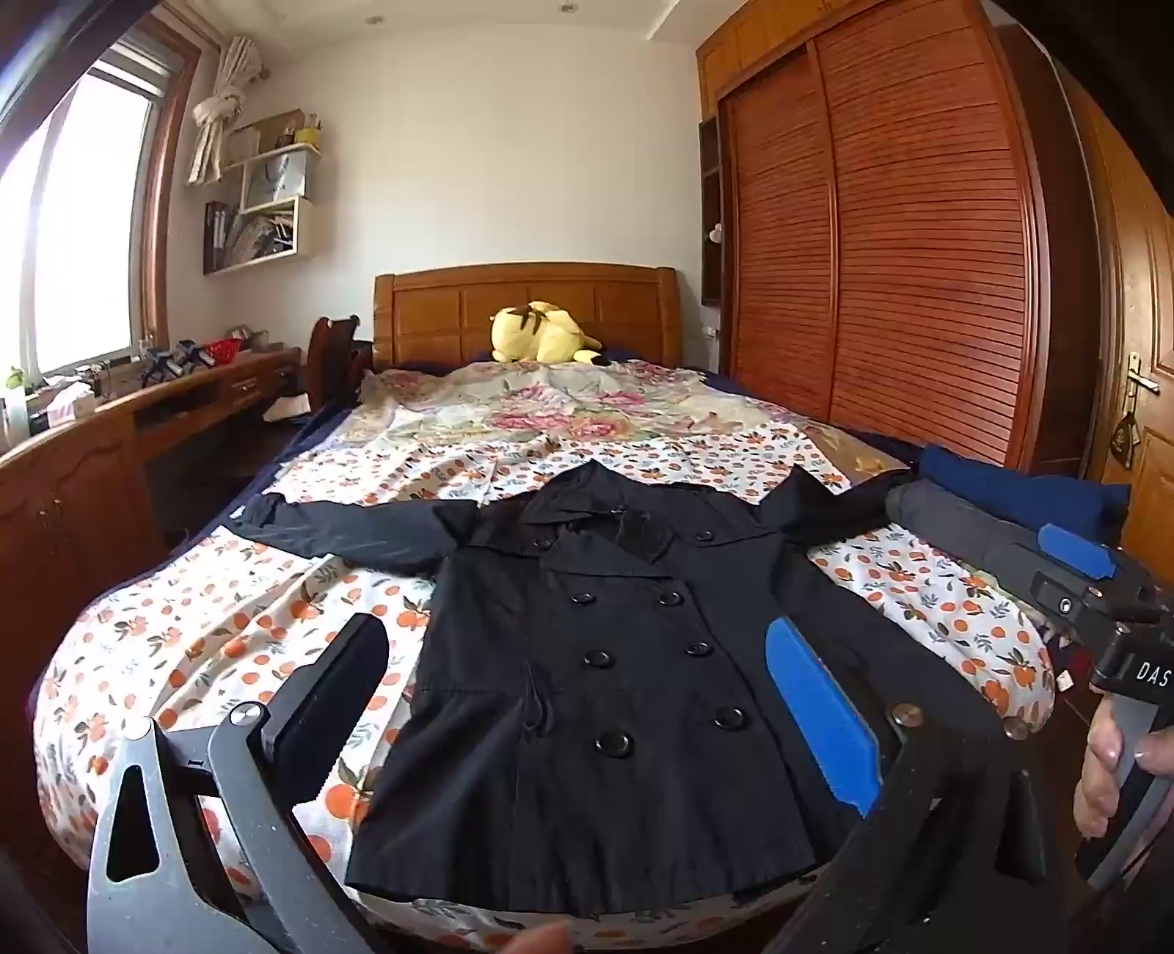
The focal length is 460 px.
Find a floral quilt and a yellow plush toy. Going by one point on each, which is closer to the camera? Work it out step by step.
Floral quilt: pixel (210, 634), depth ≈ 35.4 cm
Yellow plush toy: pixel (540, 332), depth ≈ 175.5 cm
Compare the depths: 35.4 < 175.5
Answer: floral quilt
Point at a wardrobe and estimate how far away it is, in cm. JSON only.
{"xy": [902, 249], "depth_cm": 79.5}
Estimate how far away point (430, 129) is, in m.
1.547
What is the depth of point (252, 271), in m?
1.632
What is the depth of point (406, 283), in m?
1.809
